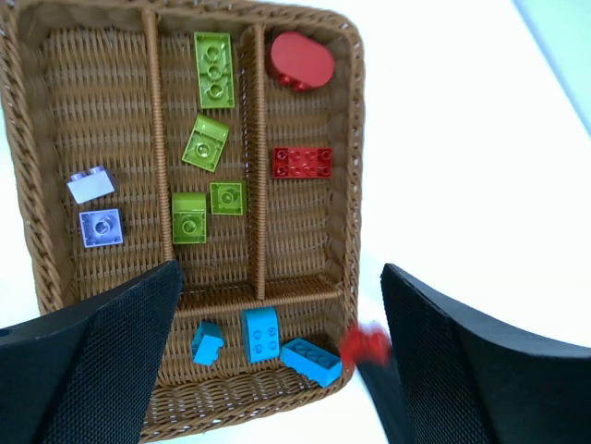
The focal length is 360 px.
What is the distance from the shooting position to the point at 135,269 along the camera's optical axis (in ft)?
1.188

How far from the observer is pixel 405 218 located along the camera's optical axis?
46.3 centimetres

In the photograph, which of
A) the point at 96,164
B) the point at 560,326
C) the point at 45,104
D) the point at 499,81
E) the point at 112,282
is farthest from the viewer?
the point at 560,326

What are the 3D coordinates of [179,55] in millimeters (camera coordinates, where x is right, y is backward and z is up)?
(-108, -337, 158)

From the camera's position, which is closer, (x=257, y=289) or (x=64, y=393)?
(x=64, y=393)

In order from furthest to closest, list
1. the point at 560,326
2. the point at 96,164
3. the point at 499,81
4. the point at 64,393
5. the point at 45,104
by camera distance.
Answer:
the point at 560,326 > the point at 499,81 > the point at 96,164 > the point at 45,104 > the point at 64,393

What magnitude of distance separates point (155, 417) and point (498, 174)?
0.515m

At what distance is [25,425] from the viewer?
0.068m

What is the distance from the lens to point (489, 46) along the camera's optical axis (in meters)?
0.450

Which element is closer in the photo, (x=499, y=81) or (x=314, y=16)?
(x=314, y=16)

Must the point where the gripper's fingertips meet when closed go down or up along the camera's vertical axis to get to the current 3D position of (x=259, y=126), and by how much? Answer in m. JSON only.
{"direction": "up", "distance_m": 0.105}

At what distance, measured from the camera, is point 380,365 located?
253 mm

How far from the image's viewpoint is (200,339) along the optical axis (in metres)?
0.376

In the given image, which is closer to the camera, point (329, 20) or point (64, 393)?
point (64, 393)

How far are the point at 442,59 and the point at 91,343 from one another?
0.475 meters

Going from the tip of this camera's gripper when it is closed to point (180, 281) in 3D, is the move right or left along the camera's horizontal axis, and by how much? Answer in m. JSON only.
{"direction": "left", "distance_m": 0.042}

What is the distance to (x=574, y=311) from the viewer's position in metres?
0.607

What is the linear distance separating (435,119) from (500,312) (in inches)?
12.49

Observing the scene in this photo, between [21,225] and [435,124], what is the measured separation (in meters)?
0.462

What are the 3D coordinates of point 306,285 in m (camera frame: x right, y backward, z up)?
(0.013, -0.395, -0.066)

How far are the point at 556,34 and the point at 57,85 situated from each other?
56.3 centimetres

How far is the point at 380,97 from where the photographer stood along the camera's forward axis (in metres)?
0.419

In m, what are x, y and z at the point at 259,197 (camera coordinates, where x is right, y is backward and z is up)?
(-0.032, -0.336, 0.025)

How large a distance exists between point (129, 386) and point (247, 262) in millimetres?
293

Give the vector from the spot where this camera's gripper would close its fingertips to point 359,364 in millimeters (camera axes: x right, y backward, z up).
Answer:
(53, -111, -84)

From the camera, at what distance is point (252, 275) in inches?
14.81

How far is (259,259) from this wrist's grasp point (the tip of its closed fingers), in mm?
202
